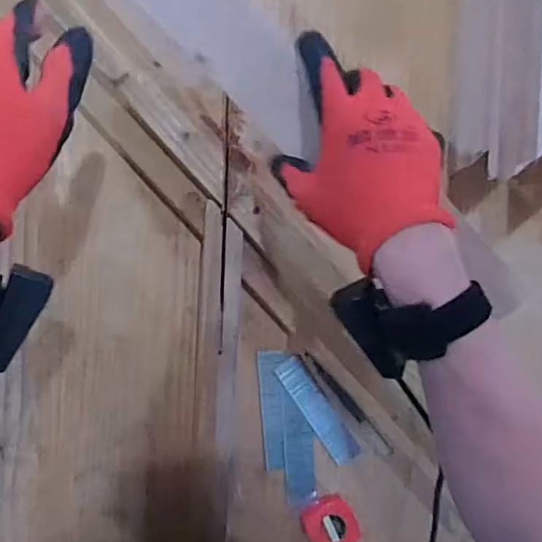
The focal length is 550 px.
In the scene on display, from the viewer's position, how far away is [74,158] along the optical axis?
0.515 m

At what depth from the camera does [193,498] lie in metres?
0.494

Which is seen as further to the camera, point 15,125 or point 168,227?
point 168,227

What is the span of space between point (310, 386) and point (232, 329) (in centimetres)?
10.9

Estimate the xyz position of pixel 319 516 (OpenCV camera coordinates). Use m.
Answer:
(0.045, 0.236, 0.531)

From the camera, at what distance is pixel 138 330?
0.518 m

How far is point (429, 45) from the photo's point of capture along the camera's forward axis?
0.583 m

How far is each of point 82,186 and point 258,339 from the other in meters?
0.227

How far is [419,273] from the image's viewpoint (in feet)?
1.144

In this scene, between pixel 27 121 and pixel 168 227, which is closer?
pixel 27 121

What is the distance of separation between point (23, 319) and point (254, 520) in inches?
12.08

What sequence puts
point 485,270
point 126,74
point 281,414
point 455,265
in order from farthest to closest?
point 281,414
point 126,74
point 485,270
point 455,265

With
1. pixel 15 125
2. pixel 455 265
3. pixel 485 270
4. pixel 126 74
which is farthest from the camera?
pixel 126 74

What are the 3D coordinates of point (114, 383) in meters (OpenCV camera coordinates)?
(-0.152, 0.109, 0.514)

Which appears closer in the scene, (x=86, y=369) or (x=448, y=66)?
(x=86, y=369)

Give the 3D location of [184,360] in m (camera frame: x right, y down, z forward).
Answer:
(-0.085, 0.088, 0.524)

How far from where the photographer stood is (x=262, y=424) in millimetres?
535

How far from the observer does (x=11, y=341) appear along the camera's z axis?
13.49 inches

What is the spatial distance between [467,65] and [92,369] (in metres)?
0.463

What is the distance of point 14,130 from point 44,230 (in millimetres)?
197

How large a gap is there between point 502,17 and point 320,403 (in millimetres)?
377

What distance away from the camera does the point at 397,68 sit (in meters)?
0.585

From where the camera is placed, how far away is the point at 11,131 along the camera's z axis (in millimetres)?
325
